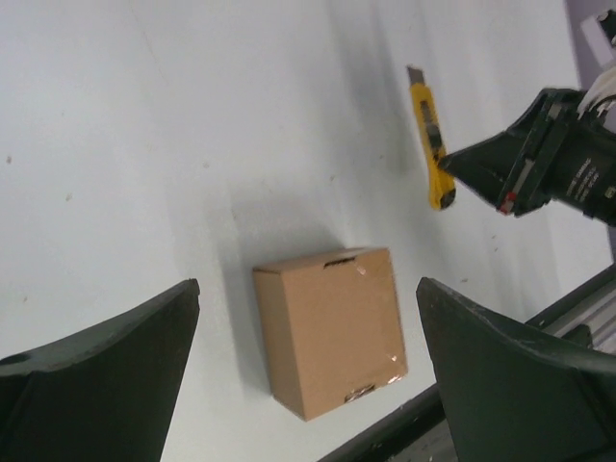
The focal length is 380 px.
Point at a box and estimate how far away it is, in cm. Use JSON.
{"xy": [328, 305], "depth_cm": 28.5}
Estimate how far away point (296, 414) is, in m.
0.283
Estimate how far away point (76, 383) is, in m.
0.072
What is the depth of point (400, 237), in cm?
40.4
